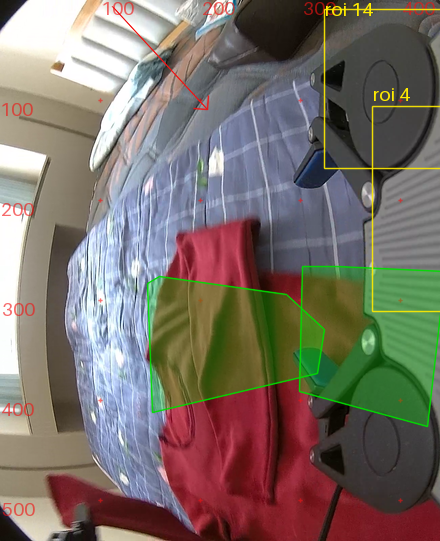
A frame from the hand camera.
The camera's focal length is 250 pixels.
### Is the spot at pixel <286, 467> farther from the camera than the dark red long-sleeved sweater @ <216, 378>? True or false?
False

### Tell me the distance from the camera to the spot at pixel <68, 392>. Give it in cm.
138.0

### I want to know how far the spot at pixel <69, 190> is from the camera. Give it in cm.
134.4

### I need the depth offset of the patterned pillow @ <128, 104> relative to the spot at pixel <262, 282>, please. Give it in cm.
56.1

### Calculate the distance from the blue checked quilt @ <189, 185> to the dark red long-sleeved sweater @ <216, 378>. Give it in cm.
28.3

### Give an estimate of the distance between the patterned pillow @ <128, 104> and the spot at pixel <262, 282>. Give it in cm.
99.5

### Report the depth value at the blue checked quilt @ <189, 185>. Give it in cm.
37.7

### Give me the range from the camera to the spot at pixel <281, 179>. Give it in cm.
25.5

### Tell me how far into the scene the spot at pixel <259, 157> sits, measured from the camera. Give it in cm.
27.9

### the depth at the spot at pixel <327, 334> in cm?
18.1

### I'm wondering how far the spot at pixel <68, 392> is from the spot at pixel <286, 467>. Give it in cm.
189.0

